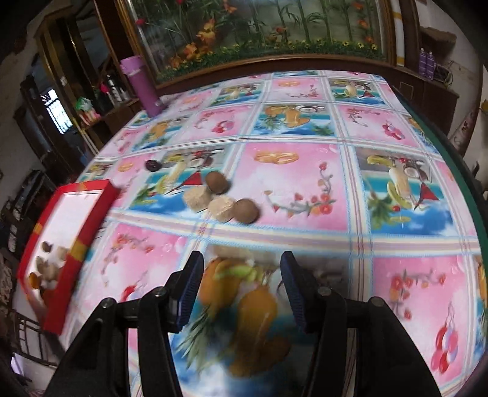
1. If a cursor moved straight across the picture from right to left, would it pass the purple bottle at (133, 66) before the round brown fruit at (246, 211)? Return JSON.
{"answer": "no"}
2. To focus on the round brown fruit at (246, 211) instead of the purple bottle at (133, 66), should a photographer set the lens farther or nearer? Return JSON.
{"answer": "nearer"}
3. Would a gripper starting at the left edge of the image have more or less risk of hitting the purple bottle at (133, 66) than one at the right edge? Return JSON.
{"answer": "more"}
